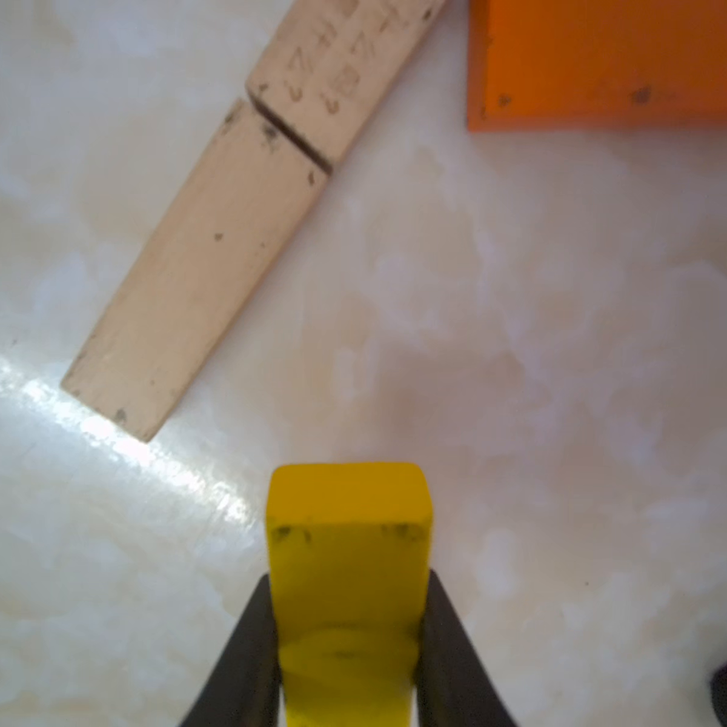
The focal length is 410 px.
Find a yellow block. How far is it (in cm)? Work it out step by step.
Location: (351, 516)
Edge pixels: (272, 595), (425, 595)
Size in pixels = 425 − 272 = 153 px
Actual size ≈ 2.8 cm
Depth = focal length × actual size ÷ size in pixels = 410 × 2.8 ÷ 153 = 7.5 cm
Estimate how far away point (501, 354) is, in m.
0.12
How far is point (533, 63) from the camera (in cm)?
9.1
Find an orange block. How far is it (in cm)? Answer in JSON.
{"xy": [569, 62], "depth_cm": 9.2}
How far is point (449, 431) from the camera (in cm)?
12.4
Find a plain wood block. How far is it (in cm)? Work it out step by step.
Location: (254, 185)
Edge pixels: (101, 414), (285, 137)
Size in pixels = √((285 − 101)² + (414 − 137)²) = 333 px
Actual size ≈ 7.5 cm
Depth = focal length × actual size ÷ size in pixels = 410 × 7.5 ÷ 333 = 9.2 cm
